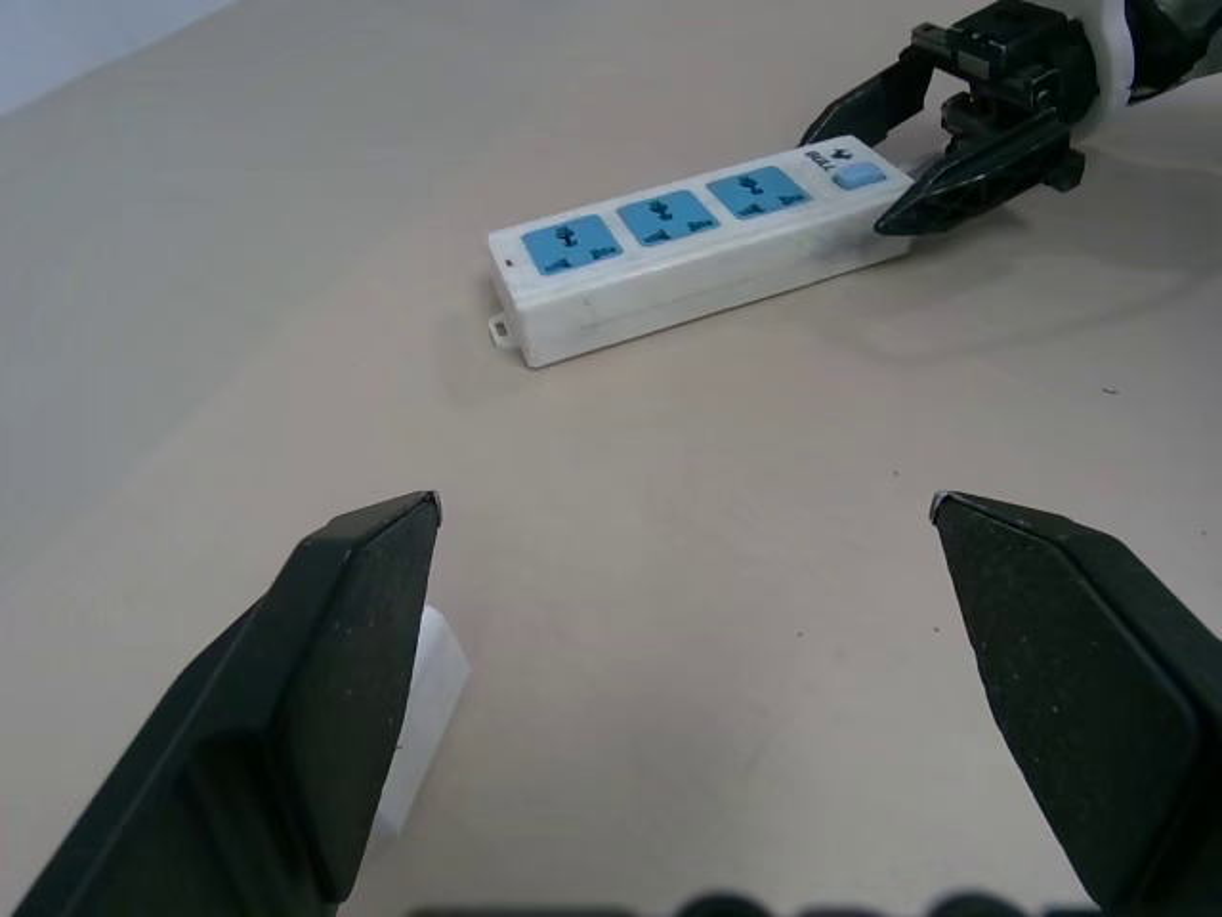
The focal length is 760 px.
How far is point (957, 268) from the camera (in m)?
0.318
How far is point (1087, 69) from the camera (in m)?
0.277
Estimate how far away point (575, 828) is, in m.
0.191
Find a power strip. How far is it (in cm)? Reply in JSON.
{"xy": [600, 276], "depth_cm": 28.2}
